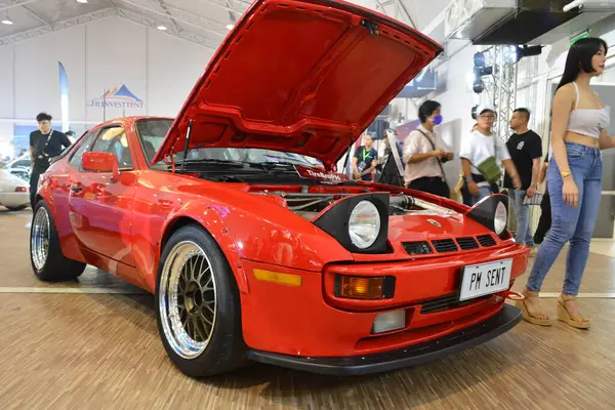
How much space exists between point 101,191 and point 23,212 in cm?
875

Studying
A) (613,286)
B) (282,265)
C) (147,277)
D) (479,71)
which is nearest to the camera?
(282,265)

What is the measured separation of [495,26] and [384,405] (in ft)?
18.0

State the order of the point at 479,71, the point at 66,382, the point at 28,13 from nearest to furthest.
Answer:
the point at 66,382, the point at 479,71, the point at 28,13

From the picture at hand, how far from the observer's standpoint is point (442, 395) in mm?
1657

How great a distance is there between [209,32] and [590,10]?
14596mm

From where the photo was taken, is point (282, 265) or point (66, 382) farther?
point (66, 382)

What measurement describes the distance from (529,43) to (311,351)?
633 cm

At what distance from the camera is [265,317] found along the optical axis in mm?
1463

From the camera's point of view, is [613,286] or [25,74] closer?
[613,286]

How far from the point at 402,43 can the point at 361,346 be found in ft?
5.02

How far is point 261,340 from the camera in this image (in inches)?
58.5

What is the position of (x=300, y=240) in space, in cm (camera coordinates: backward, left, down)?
(-141, 2, 11)

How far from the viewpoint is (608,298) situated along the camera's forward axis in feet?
10.3

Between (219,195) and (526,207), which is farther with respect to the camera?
(526,207)

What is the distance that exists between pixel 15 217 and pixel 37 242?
612 centimetres

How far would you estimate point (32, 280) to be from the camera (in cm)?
325

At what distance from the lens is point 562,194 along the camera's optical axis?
7.70ft

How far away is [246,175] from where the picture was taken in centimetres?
229

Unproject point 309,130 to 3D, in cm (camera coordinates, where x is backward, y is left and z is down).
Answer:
(-268, -1, -44)

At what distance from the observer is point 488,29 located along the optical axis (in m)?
5.81

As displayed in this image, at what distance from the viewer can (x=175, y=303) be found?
1.89 m

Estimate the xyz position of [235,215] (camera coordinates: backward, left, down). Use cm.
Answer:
(-156, 25, 4)
